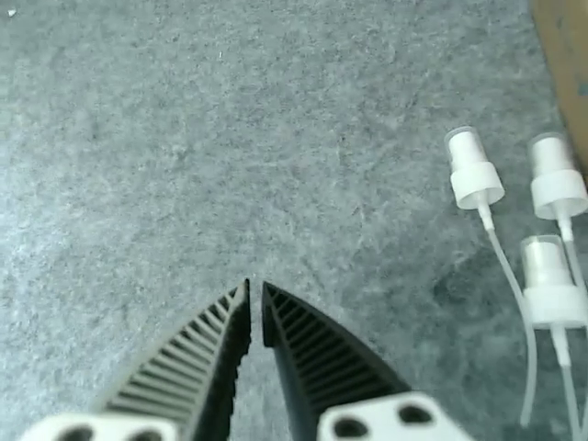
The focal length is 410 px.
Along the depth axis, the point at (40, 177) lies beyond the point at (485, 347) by 0.09 m.
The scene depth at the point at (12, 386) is 0.22 m.
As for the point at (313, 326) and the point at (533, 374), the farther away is the point at (533, 374).
